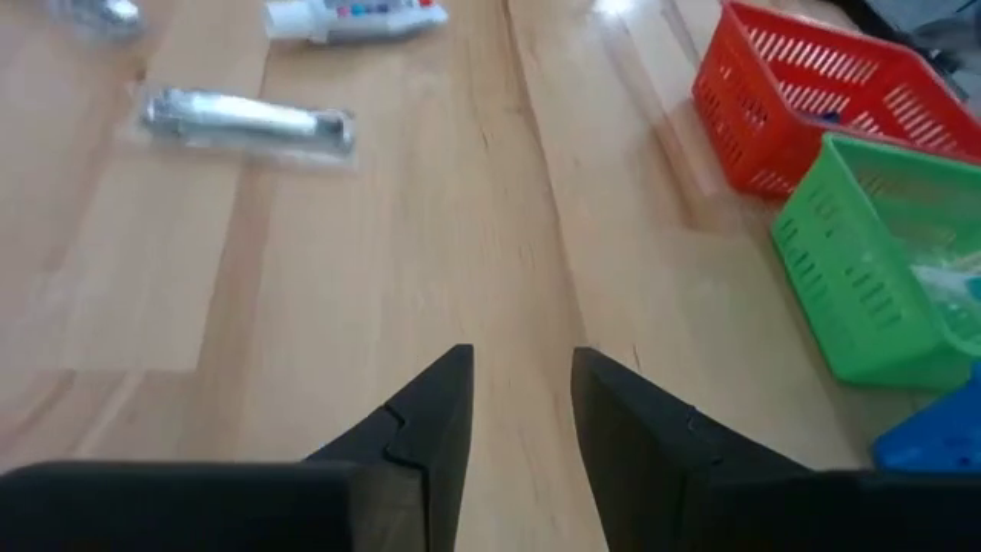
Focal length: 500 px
Seen from the wrist camera, the blue bin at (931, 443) is offset from the fingertips by 15.2cm to the right.
The blue bin has a depth from the camera of 18.0cm.
Pointing the TCP at the blue bin means moving it in the image down.
